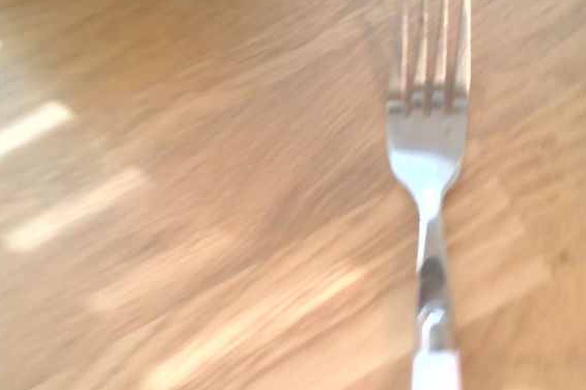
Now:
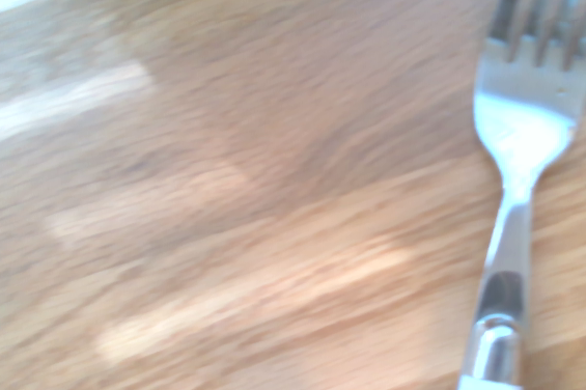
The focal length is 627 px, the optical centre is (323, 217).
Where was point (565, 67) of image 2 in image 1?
[448, 112]
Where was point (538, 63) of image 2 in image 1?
[428, 113]
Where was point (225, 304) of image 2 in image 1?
[234, 335]
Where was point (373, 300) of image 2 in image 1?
[343, 310]
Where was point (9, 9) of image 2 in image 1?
[25, 144]
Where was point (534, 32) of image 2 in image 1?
[421, 90]
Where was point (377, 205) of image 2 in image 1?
[332, 240]
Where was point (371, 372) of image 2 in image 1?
[351, 364]
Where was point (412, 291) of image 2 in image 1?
[369, 299]
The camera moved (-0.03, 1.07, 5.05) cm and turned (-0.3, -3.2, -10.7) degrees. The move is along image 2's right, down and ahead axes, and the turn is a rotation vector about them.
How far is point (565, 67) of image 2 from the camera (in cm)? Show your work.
Match in image 1: (448, 112)
Lens distortion: small
Without the rotation = (448, 112) rotated by (0.3, 3.2, 10.7) degrees = (503, 136)
Parallax in y = 136 - 67 = 69 px
Pixels from centre = 136 - 217 = -81 px
Depth = (focal length * move down - pixels from centre * move ahead) / parallax = (627 * 1.07 - (-81) * 5.05) / 69 = (670.89 - (-409.05)) / 69 = 1079.94 / 69 = 15.7 cm
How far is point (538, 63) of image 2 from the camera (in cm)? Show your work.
Match in image 1: (428, 113)
Lens distortion: small
Without the rotation = (428, 113) rotated by (0.3, 3.2, 10.7) degrees = (482, 133)
Parallax in y = 133 - 63 = 70 px
Pixels from centre = 133 - 217 = -84 px
Depth = (focal length * move down - pixels from centre * move ahead) / parallax = (627 * 1.07 - (-84) * 5.05) / 70 = (670.89 - (-424.2)) / 70 = 1095.09 / 70 = 15.6 cm
